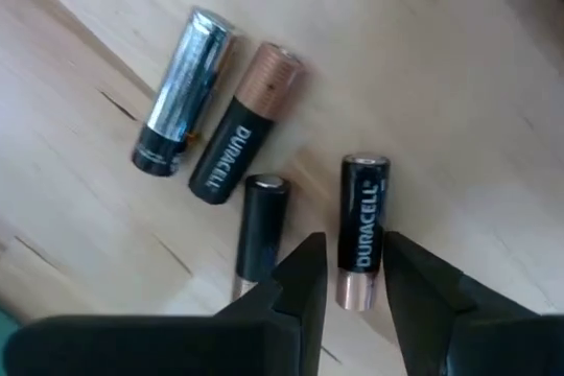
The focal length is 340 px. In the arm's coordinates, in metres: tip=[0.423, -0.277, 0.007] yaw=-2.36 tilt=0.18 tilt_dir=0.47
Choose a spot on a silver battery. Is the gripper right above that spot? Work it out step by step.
Silver battery: at (183, 92)
Going straight down, the gripper lands at: (352, 248)
Error right in the image ≈ -0.045 m
Error up in the image ≈ 0.049 m
Image right, in the arm's axes = (cos(yaw), sin(yaw)) = (cos(-2.36), sin(-2.36)) = (-0.710, -0.704)
Image up, in the arm's axes = (-sin(yaw), cos(yaw)) = (0.704, -0.710)
Move = error right · image right + error up · image up = -0.045 · (-0.710, -0.704) + 0.049 · (0.704, -0.710) = (0.066, -0.003) m
New position = tip + move = (0.423, -0.277) + (0.066, -0.003) = (0.489, -0.280) m
Length of the move = √(0.066² + (-0.003)²) = 0.066 m
Lined up (within 0.02 m)? 0.066 ≥ 0.02, so no
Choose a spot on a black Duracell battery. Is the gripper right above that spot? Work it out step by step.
Black Duracell battery: at (360, 225)
Going straight down, the gripper lands at: (352, 248)
Error right in the image ≈ 0.003 m
Error up in the image ≈ 0.013 m
Image right, in the arm's axes = (cos(yaw), sin(yaw)) = (cos(-2.36), sin(-2.36)) = (-0.710, -0.704)
Image up, in the arm's axes = (-sin(yaw), cos(yaw)) = (0.704, -0.710)
Move = error right · image right + error up · image up = 0.003 · (-0.710, -0.704) + 0.013 · (0.704, -0.710) = (0.007, -0.011) m
New position = tip + move = (0.423, -0.277) + (0.007, -0.011) = (0.430, -0.288) m
Length of the move = √(0.007² + (-0.011)²) = 0.013 m
Lined up (within 0.02 m)? 0.013 < 0.02, so yes
